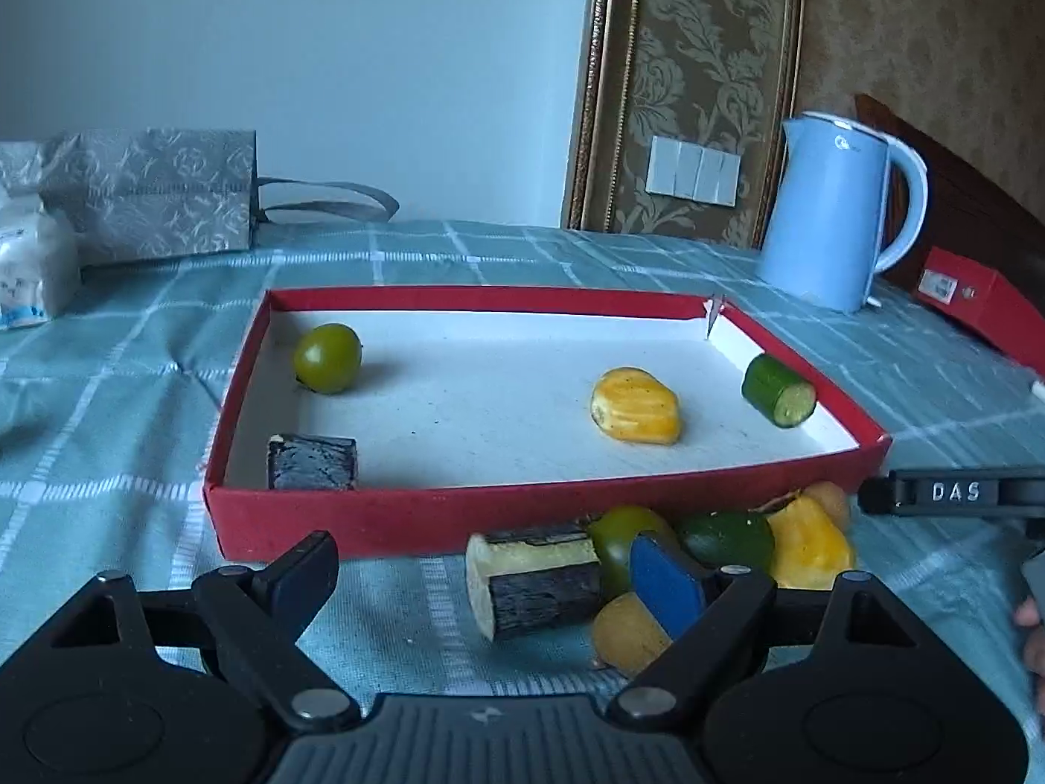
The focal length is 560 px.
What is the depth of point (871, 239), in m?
0.54
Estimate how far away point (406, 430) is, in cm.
25.7
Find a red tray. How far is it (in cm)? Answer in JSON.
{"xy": [416, 517], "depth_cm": 17.7}
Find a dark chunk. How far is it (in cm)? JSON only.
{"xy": [312, 463], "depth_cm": 17.6}
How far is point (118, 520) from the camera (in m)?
0.18
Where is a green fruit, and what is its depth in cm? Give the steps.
Position in the image: (326, 358)
Edges: (327, 324), (327, 394)
Apparent size = 394 - 324 = 70 px
Real size ≈ 3.5 cm
Depth = focal length × real size / apparent size = 560 × 3.5 / 70 = 28.0 cm
